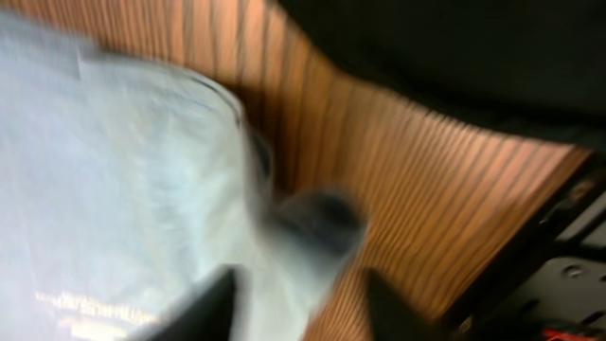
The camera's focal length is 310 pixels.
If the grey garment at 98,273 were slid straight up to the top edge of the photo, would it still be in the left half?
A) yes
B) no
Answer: A)
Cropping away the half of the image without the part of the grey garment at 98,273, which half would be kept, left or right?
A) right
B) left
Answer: B)
